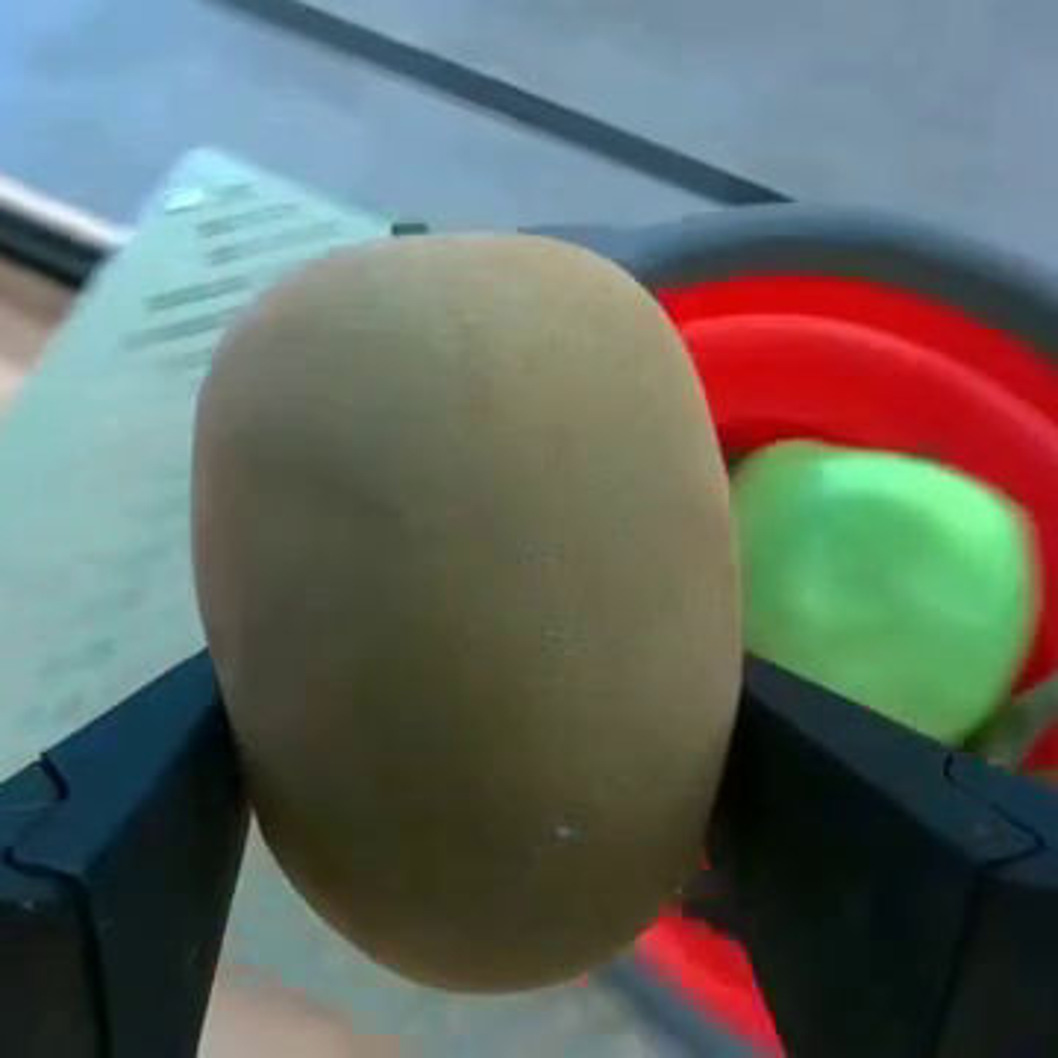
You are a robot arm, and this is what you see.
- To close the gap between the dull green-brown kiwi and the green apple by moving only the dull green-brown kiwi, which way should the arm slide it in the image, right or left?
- Right
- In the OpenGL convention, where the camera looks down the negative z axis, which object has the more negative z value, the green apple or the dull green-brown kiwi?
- The green apple
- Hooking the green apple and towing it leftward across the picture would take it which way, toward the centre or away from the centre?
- Toward the centre
